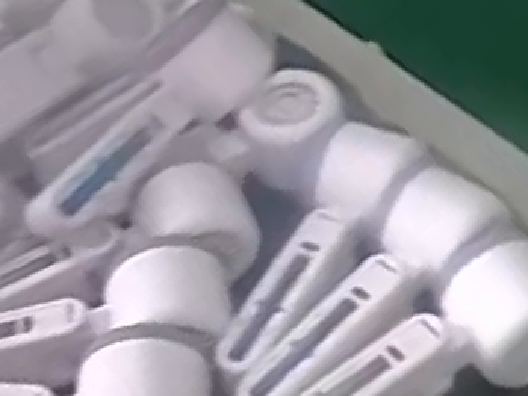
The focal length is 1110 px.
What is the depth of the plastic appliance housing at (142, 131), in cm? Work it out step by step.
Edge pixels: (34, 232), (257, 30)
Actual size ≈ 15.8 cm
Size in pixels = √((257 − 34)² + (232 − 30)²) = 301 px
Depth = focal length × actual size / size in pixels = 1110 × 15.8 / 301 = 58.3 cm
